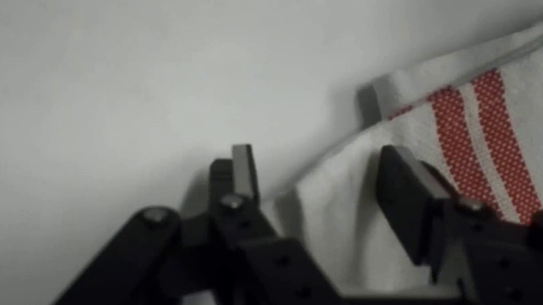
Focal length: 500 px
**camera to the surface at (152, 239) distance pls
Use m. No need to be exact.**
0.11 m

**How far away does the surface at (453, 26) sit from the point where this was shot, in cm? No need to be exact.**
20 cm

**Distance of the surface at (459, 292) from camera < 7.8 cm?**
No

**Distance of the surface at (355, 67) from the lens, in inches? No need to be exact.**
7 in

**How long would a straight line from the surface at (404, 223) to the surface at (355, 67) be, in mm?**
62 mm

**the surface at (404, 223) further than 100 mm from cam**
Yes

